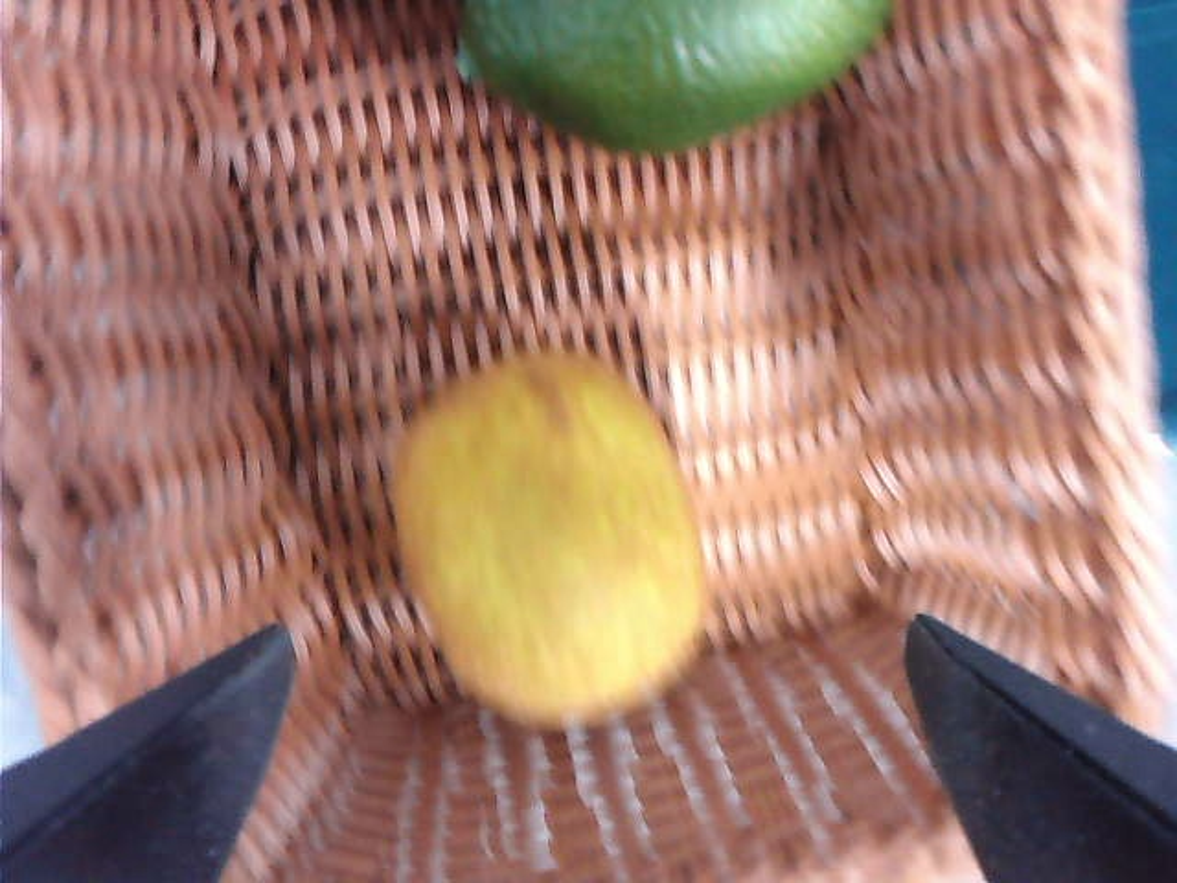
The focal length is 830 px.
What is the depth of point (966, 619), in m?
0.180
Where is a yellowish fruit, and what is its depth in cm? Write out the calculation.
Position in the image: (548, 538)
Edges: (475, 373), (627, 706)
Span in pixels = sqrt((627 - 475)**2 + (706 - 373)**2) = 366 px
Actual span ~ 6.8 cm
Depth = focal length * actual span / span in pixels = 830 * 6.8 / 366 = 15.4 cm
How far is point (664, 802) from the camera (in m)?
0.167
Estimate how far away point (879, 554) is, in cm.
19.8
